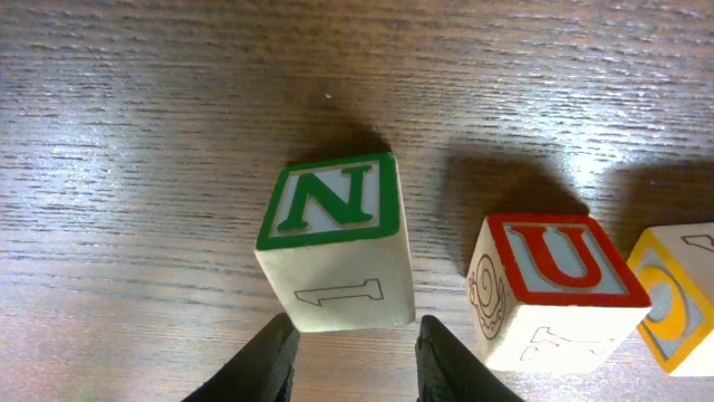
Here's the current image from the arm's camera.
Tell me the distance between the point at 597,238 and the point at 227,190. Give it in m. About 0.099m, straight-line.
Depth reading at the point at 597,238 (m)? The camera is 0.091m from the point at 597,238.
Estimate the distance between the camera and the point at 365,97. Give it in m. Roughly 0.082m from the viewpoint.
From the point at 243,144, how far is the point at 85,259 (m)? Roughly 0.080m.
I want to know how far the point at 85,259 is from the camera. Give it in m. Maybe 0.124m.
Could you estimate how far the point at 540,68 is from the camera (m)? Roughly 0.076m.
From the camera, how far is the point at 278,359 (m)? Around 0.077m.
distance camera the point at 227,190
Give it in m. It's 0.101m away.
